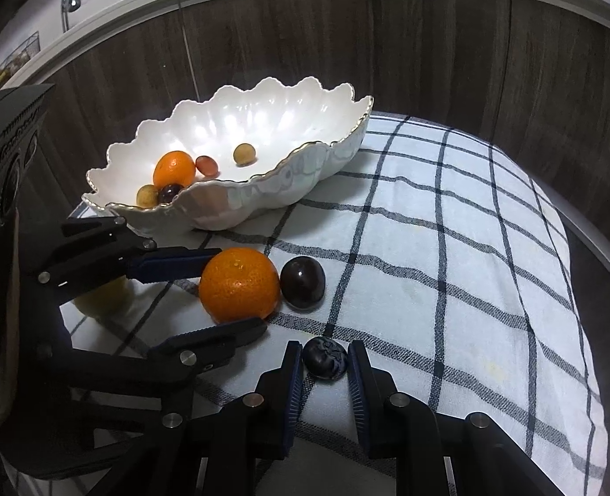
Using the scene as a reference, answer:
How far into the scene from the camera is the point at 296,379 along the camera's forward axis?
91 mm

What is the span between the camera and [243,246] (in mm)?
193

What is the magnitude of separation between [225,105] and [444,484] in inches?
15.97

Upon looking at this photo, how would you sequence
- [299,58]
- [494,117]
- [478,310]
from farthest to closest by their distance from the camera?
[299,58], [494,117], [478,310]

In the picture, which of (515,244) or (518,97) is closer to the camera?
(515,244)

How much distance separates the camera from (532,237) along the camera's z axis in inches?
6.27

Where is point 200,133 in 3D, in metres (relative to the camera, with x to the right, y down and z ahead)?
(-0.140, -0.155, 0.322)

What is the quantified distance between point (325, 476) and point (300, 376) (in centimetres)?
4.8

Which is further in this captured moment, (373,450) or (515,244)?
(515,244)

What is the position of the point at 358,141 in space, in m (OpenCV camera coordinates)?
(0.038, -0.079, 0.186)

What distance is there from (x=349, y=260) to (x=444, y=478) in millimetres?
139

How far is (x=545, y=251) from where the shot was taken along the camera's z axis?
5.81 inches

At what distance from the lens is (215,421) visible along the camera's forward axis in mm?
69

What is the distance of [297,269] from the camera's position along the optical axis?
142mm

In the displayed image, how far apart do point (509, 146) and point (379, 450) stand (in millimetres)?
496

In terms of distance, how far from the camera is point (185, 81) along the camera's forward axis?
0.46 meters

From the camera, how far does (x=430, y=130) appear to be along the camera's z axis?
30.6 cm
